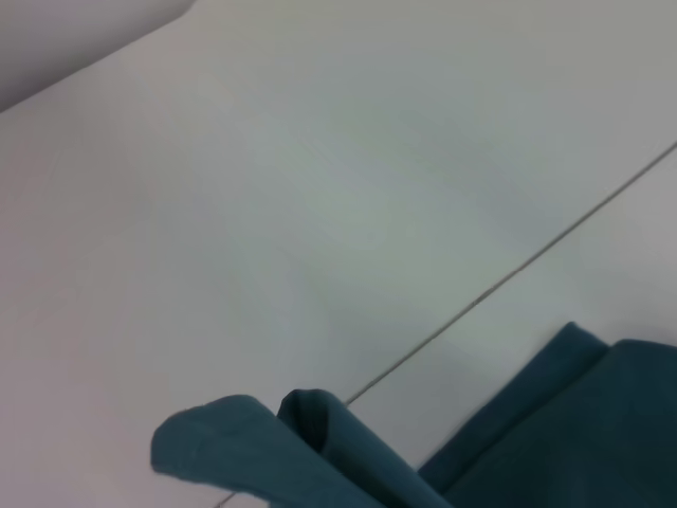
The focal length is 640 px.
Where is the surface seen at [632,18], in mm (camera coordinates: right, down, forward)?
(317, -254, 688)

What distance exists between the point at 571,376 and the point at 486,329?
0.068 m

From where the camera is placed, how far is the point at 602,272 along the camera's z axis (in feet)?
1.645

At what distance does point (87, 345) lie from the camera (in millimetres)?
539

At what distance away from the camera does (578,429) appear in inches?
16.89

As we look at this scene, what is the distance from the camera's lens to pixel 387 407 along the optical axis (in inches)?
18.14

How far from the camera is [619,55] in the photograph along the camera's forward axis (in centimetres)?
65.5

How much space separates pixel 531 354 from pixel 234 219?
29.0 cm

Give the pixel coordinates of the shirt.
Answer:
(316, 455)

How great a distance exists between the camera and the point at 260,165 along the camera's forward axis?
64.1 centimetres

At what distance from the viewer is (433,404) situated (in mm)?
457

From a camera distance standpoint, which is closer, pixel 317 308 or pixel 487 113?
pixel 317 308

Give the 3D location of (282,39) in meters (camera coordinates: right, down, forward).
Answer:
(-0.058, -0.260, 0.770)

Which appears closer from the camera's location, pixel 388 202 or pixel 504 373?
pixel 504 373

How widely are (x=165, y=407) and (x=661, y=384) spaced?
13.87 inches

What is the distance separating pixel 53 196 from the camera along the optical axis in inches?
26.14

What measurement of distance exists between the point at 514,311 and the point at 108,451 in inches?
12.59
